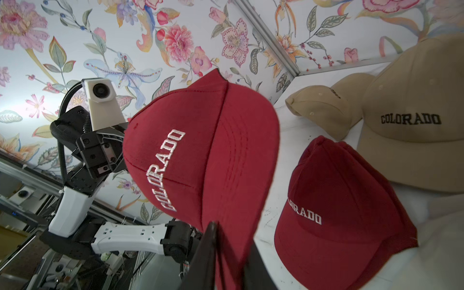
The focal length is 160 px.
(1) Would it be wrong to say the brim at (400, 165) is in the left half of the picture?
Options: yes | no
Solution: yes
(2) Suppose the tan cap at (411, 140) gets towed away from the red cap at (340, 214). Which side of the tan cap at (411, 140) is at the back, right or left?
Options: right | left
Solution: left
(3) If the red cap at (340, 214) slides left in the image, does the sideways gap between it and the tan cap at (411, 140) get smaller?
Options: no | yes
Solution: no
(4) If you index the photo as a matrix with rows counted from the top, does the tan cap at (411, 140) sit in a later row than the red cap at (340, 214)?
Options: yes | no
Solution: no
